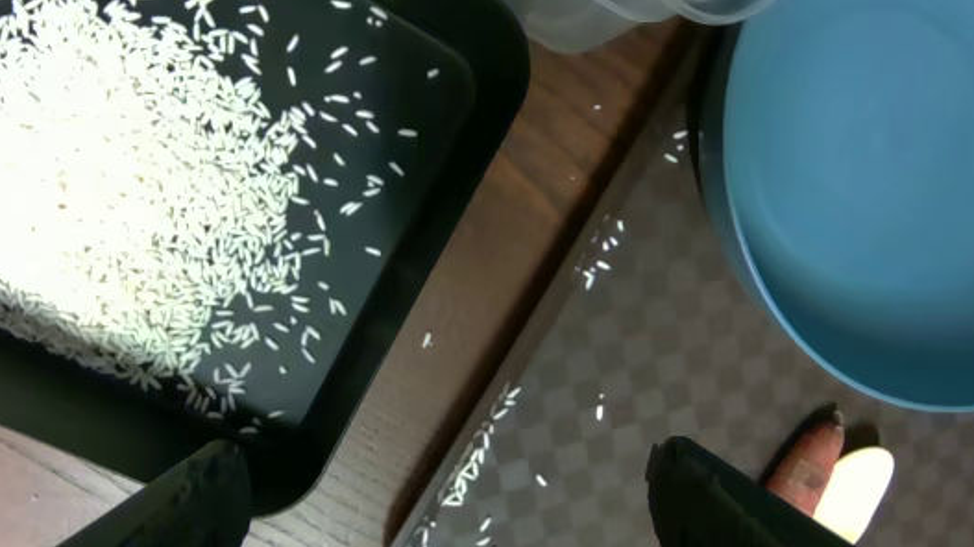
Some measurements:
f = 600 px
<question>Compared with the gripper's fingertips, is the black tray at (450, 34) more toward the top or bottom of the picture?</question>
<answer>Top</answer>
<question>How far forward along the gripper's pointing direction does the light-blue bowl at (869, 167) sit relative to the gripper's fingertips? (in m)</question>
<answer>0.18 m</answer>
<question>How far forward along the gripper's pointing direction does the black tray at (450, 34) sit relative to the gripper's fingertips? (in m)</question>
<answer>0.16 m</answer>
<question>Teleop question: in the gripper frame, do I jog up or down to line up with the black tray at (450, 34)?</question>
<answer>Up</answer>
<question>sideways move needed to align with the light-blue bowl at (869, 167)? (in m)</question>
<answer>0.18 m right</answer>
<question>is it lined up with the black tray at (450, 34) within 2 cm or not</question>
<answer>No</answer>
